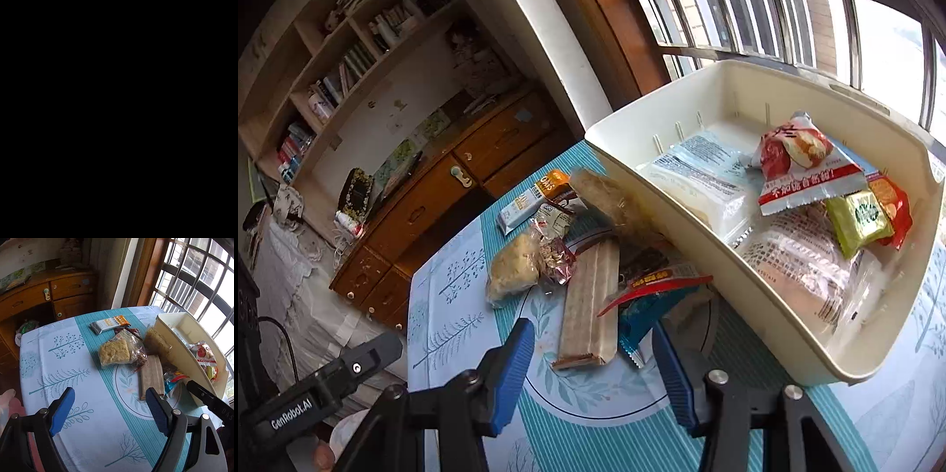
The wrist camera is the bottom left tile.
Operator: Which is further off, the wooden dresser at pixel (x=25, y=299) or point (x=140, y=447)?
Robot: wooden dresser at pixel (x=25, y=299)
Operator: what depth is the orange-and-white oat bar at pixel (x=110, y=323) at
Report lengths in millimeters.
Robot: 344
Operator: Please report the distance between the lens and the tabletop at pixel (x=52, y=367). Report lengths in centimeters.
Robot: 24.0
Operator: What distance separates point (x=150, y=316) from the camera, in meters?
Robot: 0.458
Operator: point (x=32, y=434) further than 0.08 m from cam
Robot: Yes
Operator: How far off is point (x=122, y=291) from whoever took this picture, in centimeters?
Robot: 64.2
